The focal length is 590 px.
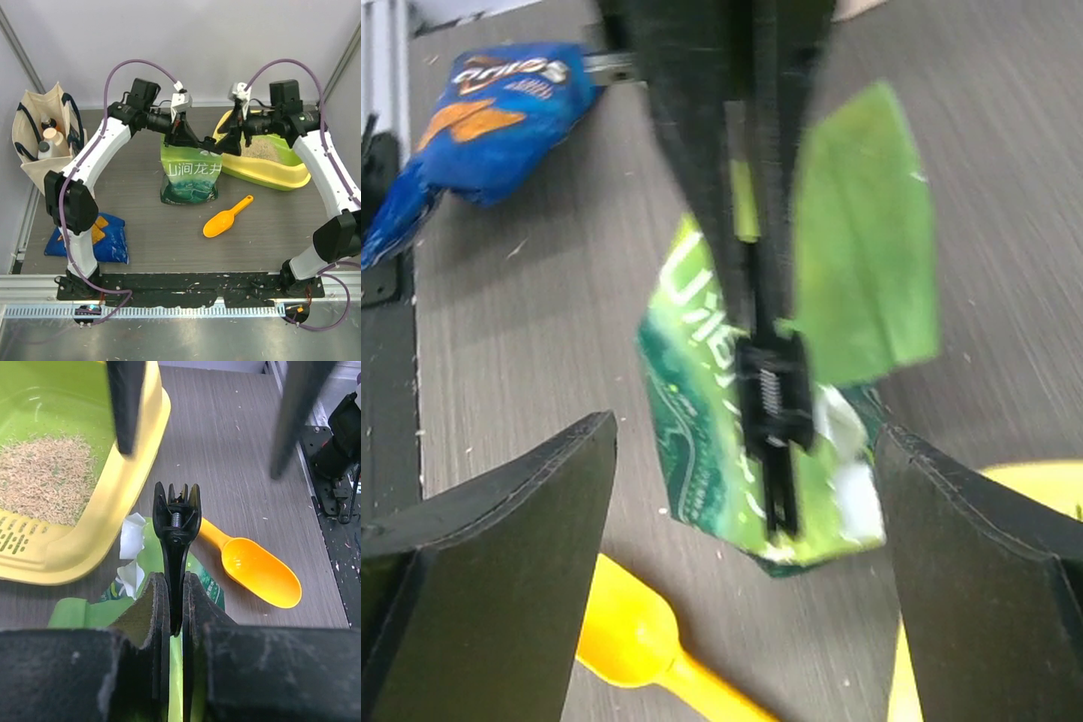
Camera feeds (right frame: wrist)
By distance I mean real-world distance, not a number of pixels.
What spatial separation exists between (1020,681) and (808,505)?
0.18m

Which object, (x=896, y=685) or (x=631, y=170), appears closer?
(x=896, y=685)

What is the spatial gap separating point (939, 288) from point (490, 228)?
41.3 cm

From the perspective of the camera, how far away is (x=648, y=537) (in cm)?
44.1

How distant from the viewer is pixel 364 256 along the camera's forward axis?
46.1 centimetres

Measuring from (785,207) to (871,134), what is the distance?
119 mm

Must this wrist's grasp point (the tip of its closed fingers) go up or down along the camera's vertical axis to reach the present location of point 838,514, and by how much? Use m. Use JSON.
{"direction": "down", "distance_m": 0.047}

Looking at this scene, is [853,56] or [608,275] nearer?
[608,275]

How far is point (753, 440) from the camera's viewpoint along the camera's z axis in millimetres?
176

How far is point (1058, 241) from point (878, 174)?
0.29 m

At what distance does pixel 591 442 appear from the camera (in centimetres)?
13.1

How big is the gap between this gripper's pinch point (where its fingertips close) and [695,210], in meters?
0.07

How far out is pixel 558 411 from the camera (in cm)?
48.9

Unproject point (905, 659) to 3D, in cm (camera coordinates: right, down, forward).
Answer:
(9.8, 16.1, 31.0)

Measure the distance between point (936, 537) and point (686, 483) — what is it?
255 mm

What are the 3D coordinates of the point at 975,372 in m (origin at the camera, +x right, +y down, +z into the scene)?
(0.194, 0.009, 0.441)

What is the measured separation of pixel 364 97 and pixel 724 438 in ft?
2.00

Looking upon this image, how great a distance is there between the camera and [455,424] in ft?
1.64

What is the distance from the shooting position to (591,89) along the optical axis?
0.58 meters

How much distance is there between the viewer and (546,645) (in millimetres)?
105

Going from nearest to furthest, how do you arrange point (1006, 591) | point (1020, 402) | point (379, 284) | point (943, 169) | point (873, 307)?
point (1006, 591), point (873, 307), point (1020, 402), point (943, 169), point (379, 284)

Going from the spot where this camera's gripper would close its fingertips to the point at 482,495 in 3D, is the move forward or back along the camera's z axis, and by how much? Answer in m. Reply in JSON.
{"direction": "back", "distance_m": 0.054}

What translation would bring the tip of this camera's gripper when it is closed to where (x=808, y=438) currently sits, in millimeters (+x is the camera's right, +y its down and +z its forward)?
(20, 5, 26)

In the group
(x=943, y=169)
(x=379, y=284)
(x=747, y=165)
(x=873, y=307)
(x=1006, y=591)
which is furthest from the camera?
(x=379, y=284)

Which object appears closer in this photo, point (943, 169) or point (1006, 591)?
point (1006, 591)

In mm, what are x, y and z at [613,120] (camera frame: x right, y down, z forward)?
(-107, -239, 587)

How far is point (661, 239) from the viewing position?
1.736ft
